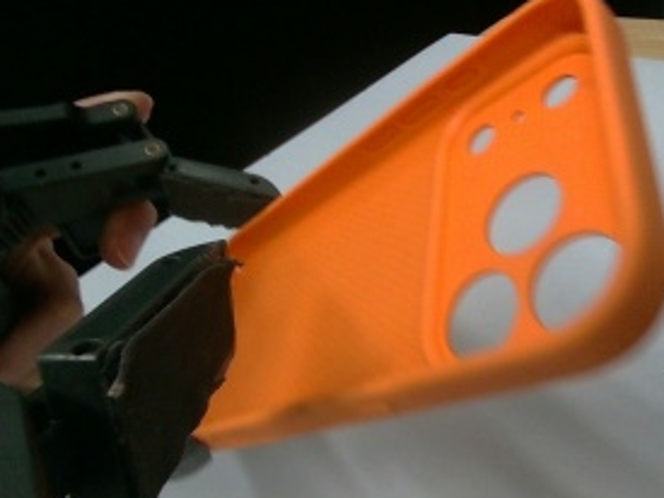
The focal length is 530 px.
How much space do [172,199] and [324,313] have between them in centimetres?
7.8

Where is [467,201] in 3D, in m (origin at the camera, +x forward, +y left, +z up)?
(0.109, -0.029, 0.010)

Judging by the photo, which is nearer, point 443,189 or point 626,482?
point 443,189

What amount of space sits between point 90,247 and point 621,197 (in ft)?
0.587

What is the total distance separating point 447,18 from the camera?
129.1cm

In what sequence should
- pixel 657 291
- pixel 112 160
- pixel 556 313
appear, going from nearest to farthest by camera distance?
pixel 657 291
pixel 112 160
pixel 556 313

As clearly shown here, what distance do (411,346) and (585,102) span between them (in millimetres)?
58

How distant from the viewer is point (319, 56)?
43.63 inches

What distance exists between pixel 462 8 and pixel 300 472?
1334 millimetres

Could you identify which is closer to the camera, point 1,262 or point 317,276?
point 317,276

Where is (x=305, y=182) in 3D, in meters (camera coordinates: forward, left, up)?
(0.161, 0.007, 0.020)

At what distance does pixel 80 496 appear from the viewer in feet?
0.236

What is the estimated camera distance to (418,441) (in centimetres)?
23.7

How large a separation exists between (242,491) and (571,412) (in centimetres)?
15.9

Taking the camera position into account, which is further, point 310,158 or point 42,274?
point 310,158

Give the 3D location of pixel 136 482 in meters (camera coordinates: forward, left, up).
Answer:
(0.070, 0.024, -0.029)

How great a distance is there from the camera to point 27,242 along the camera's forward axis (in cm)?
19.5

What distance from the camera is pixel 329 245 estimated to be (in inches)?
5.92

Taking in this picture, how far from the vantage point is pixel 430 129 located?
0.422 feet

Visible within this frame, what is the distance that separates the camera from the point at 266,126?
1.099m

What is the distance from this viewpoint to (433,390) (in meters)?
0.084

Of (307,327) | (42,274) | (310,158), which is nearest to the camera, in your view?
(307,327)

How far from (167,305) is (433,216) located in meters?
0.061
